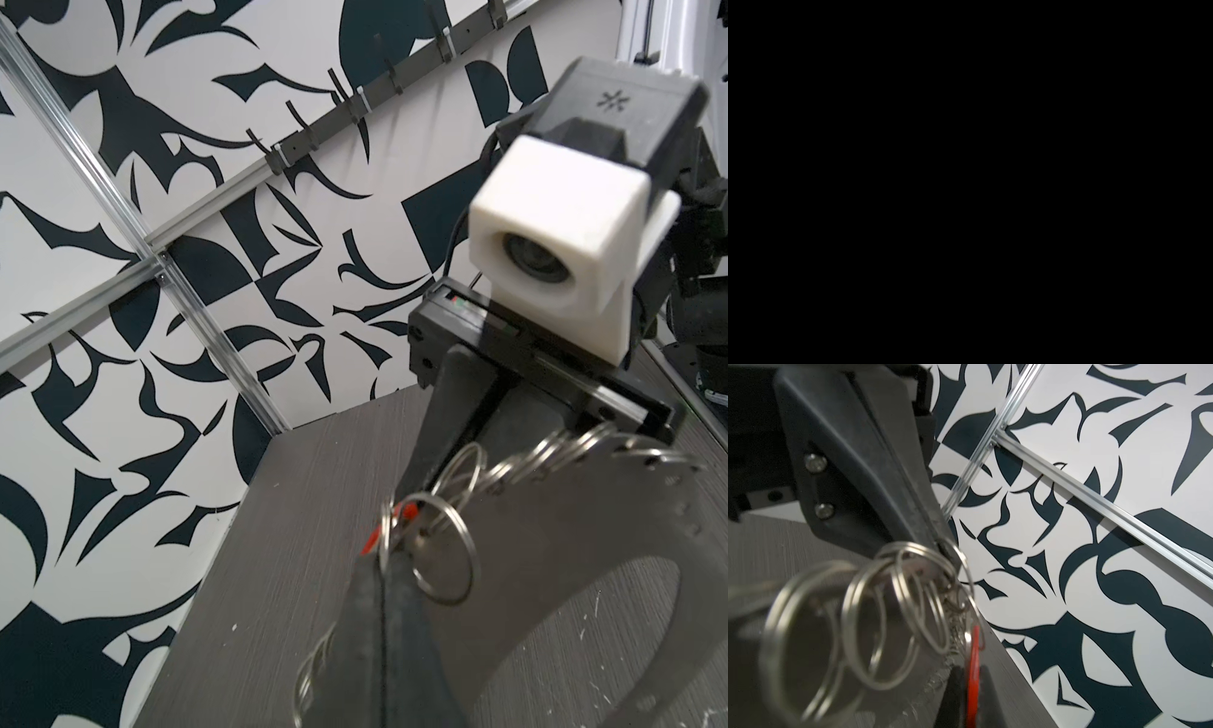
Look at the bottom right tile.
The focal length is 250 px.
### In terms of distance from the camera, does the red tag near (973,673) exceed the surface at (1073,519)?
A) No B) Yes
A) No

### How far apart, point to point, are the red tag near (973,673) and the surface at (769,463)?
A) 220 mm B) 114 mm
B) 114 mm

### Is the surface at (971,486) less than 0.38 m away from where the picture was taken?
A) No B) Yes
A) No

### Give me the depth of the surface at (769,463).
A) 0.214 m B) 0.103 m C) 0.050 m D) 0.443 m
B) 0.103 m

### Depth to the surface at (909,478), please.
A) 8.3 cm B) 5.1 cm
A) 8.3 cm

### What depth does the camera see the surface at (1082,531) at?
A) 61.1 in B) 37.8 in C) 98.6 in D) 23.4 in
D) 23.4 in

